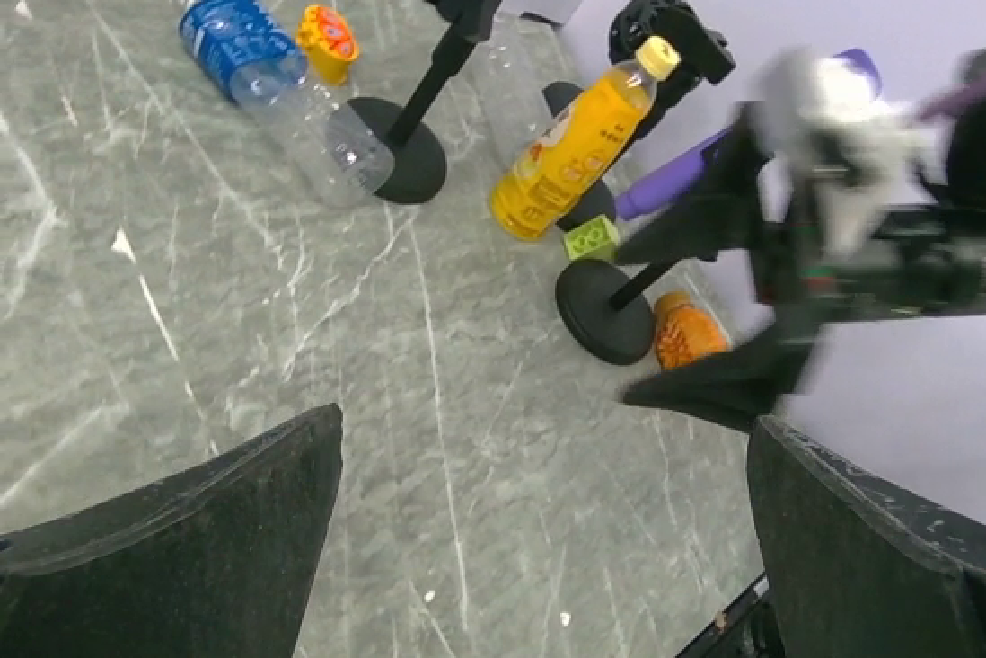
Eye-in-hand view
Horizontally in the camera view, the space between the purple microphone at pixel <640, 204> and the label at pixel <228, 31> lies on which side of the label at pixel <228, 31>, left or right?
right
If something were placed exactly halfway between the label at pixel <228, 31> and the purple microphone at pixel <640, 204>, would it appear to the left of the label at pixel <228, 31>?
no
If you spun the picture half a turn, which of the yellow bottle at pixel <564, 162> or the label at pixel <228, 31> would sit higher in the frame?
the yellow bottle
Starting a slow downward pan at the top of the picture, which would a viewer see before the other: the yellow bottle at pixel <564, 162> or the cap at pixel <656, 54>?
the cap
